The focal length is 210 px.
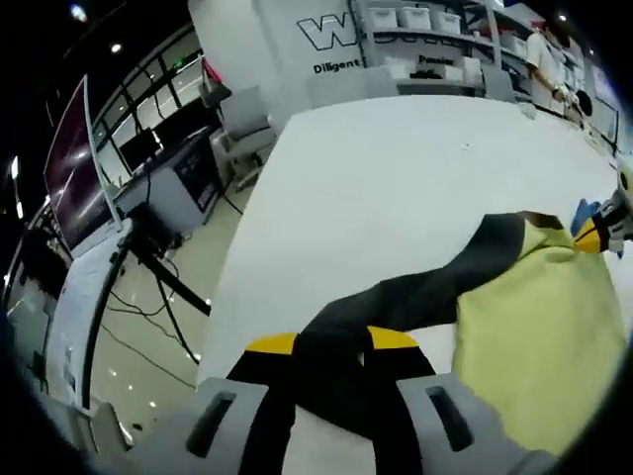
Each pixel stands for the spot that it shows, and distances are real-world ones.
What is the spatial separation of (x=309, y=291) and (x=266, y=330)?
65mm

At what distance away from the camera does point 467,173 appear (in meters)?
0.294

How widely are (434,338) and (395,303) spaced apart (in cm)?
5.4

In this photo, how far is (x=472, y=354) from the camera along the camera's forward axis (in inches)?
5.11

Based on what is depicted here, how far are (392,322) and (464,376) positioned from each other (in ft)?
0.300

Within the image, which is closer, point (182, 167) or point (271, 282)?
point (271, 282)

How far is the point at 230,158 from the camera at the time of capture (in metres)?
1.722

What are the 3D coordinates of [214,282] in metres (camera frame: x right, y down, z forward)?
(-0.755, 0.319, 1.326)

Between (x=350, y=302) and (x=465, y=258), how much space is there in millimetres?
133

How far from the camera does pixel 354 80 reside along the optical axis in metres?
0.812

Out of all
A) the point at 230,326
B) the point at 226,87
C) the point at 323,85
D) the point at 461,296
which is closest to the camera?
the point at 461,296

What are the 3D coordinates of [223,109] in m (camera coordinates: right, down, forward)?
(-0.998, -1.304, 1.681)

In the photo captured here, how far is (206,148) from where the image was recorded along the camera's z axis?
68.86 inches

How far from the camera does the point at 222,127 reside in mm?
1895

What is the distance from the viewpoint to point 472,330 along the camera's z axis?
0.465ft

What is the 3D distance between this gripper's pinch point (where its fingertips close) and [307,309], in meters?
0.094

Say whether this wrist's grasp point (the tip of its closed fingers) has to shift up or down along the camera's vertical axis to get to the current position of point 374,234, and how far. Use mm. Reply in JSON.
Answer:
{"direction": "up", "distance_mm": 55}

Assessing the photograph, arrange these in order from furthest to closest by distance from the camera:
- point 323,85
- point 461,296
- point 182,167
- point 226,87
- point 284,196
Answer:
point 226,87 → point 182,167 → point 323,85 → point 284,196 → point 461,296

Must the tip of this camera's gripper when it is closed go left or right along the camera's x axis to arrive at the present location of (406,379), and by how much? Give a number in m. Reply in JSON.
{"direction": "right", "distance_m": 0.033}

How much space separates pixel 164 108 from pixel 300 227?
3.828 metres

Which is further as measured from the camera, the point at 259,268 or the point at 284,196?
the point at 284,196

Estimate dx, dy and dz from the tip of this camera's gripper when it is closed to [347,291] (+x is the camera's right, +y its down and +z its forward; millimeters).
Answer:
(31, 7, 92)

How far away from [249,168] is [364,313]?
7.279ft

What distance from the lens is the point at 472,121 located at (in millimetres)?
455

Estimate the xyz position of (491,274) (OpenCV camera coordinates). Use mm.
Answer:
(181, 39, 166)

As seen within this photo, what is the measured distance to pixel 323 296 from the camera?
220mm

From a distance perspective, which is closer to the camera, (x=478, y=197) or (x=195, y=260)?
(x=478, y=197)
